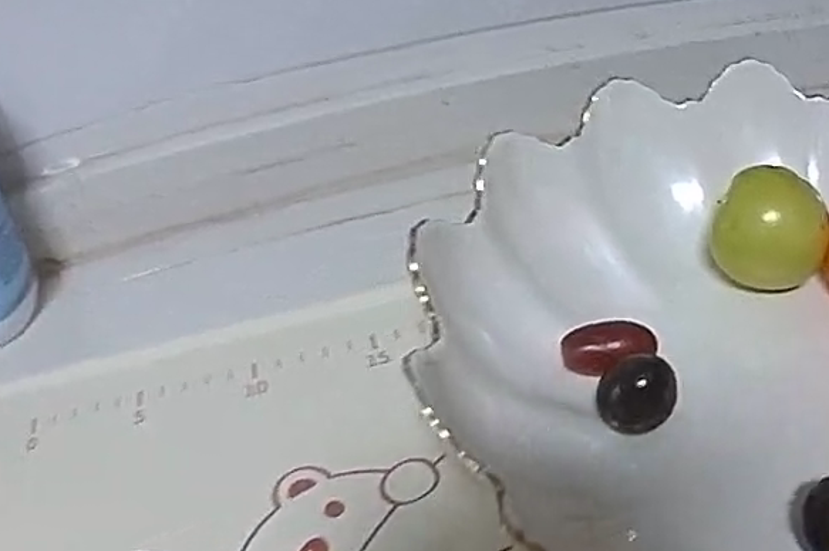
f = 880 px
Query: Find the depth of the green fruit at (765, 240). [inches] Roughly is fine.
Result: Approximately 13 in.
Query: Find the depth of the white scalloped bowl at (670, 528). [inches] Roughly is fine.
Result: Approximately 10 in.
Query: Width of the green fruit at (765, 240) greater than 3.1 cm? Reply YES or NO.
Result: YES.
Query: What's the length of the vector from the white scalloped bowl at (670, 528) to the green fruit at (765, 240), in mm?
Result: Approximately 120 mm.
